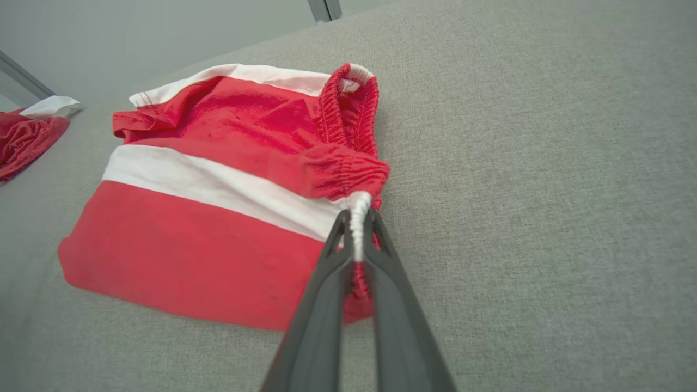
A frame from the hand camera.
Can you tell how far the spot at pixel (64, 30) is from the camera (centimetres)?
Close to 71.2 centimetres.

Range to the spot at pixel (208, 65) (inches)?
I'd say 15.3 inches.

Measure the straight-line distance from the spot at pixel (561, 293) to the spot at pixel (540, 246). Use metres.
Just about 0.025 metres.

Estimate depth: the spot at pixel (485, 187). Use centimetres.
The spot at pixel (485, 187) sits about 17.1 centimetres away.

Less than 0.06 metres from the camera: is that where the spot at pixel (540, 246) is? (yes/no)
no

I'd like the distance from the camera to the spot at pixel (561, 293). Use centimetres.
I'd estimate 13.5 centimetres.

